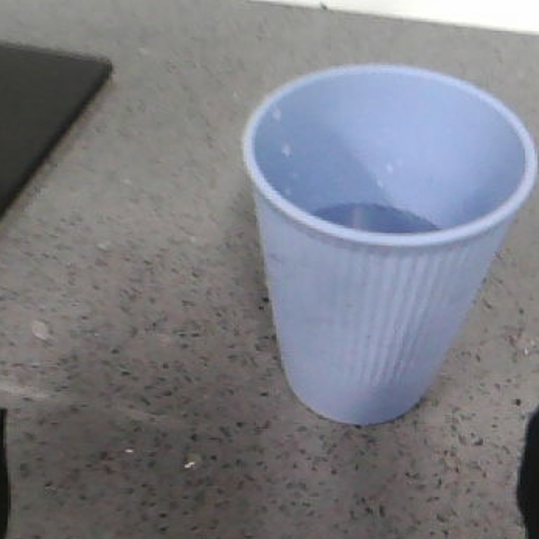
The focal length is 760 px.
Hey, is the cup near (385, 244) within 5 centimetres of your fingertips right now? No.
